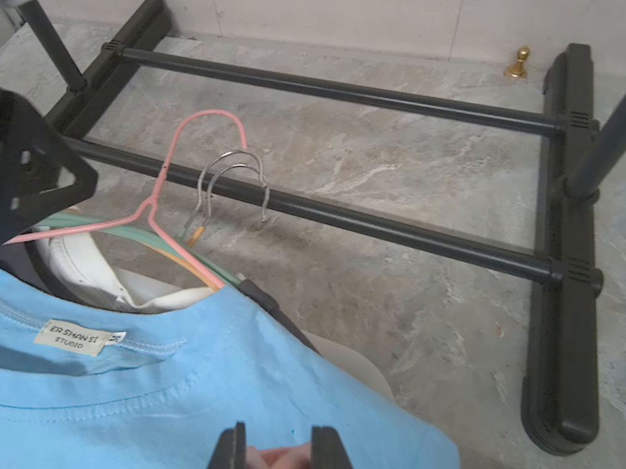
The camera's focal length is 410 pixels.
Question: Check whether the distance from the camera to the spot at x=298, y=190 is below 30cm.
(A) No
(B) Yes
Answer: A

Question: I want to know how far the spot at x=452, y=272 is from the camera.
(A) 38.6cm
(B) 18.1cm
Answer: A

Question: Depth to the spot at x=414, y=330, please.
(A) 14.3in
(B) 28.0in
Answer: A

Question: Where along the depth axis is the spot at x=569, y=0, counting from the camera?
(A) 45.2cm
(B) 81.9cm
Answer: A

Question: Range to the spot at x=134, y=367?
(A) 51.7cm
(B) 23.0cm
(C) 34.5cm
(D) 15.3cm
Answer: B

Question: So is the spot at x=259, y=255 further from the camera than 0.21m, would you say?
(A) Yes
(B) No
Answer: A

